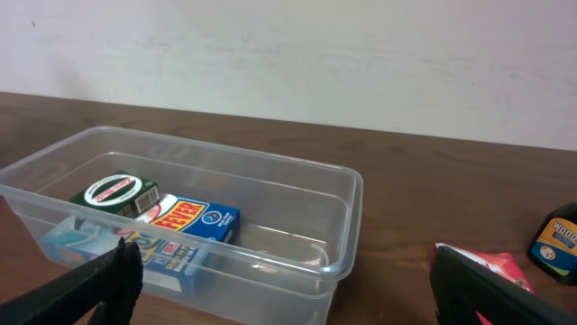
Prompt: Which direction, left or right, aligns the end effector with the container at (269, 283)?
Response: Left.

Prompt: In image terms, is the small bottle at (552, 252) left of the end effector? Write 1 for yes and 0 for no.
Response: 0

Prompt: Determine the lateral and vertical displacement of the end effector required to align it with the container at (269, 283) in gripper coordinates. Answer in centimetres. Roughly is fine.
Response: 1 centimetre left and 9 centimetres down.

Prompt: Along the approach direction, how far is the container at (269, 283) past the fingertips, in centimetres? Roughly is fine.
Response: 8 centimetres.

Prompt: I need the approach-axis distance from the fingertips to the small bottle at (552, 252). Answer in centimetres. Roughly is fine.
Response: 16 centimetres.

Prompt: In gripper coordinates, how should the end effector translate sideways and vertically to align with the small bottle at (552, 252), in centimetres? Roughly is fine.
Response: 27 centimetres right and 14 centimetres down.

